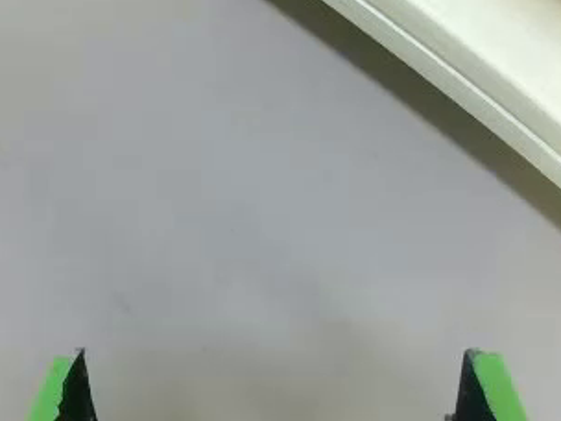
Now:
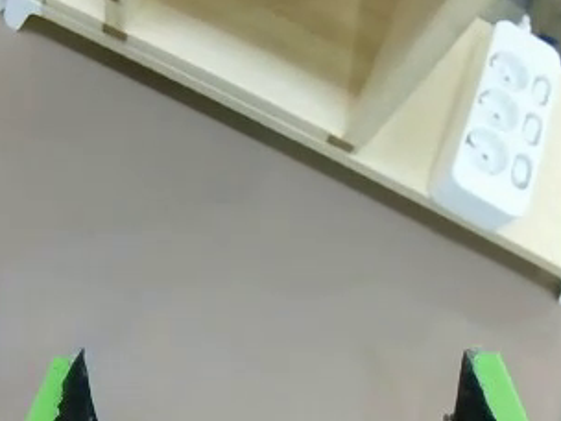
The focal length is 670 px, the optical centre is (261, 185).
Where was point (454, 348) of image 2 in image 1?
out of view
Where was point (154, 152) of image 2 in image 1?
[270, 146]
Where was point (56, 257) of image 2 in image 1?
[42, 334]
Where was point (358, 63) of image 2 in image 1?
out of view
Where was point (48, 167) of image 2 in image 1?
[55, 145]
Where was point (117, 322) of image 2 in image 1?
out of view
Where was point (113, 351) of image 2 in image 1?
out of view
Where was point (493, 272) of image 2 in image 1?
out of view
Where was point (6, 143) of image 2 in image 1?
out of view
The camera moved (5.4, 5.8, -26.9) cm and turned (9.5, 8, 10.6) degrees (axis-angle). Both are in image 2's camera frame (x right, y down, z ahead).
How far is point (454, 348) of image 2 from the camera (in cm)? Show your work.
Match in image 1: out of view, so can't triangulate
Depth ≈ 52.5 cm
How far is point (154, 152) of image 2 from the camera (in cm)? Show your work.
Match in image 1: (270, 146)
Lens distortion: small
Without the rotation = (270, 146) rotated by (-9.5, -8, -10.6) degrees = (179, 265)
Shift in y = 265 - 152 = 113 px
Pixels from centre = 265 - 185 = 80 px
Depth = (focal length × move down - pixels from centre × move ahead) / shift = (670 × 5.8 - 80 × (-26.9)) / 113 = (3886 - (-2152)) / 113 = 6038 / 113 = 53.4 cm
